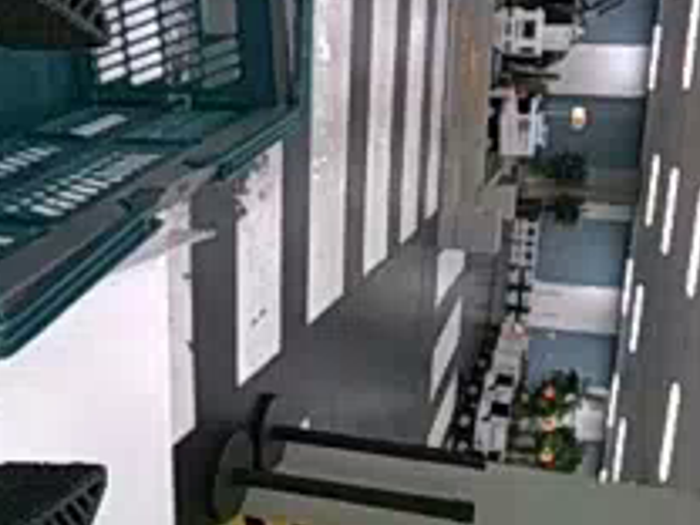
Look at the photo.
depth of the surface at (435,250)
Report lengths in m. 6.63 metres.
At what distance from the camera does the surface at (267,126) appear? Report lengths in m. 0.42 metres.
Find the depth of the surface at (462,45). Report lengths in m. 6.67 metres.
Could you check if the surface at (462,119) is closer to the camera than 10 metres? Yep.
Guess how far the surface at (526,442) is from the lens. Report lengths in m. 10.64 metres.
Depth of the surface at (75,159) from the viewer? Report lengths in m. 0.39 metres.
